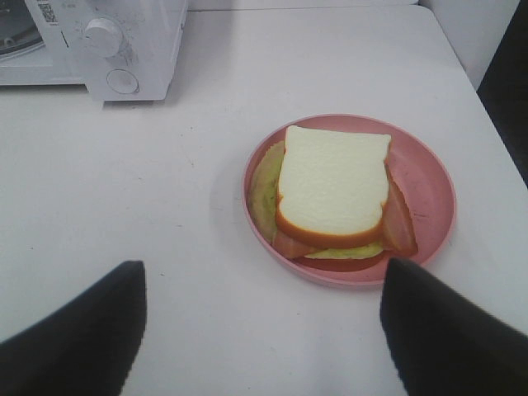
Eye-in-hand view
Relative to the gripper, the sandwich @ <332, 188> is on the right.
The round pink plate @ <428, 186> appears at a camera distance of 43 centimetres.
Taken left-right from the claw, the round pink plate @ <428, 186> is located 18 centimetres to the right.
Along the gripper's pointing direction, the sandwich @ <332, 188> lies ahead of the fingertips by 25 centimetres.
